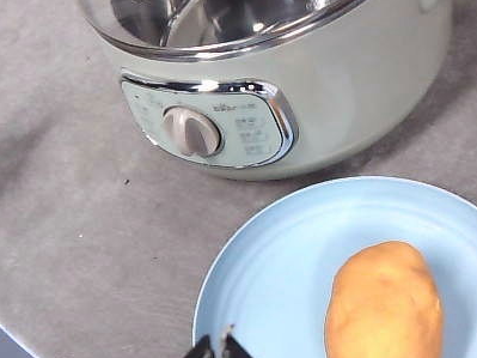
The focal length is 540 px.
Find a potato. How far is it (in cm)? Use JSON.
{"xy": [384, 319], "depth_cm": 27.2}
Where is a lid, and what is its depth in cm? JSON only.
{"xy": [201, 10], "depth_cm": 45.0}
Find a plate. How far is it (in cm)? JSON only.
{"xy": [268, 283], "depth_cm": 36.3}
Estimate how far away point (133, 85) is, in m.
0.34
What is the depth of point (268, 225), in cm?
37.2
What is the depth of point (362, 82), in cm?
32.1
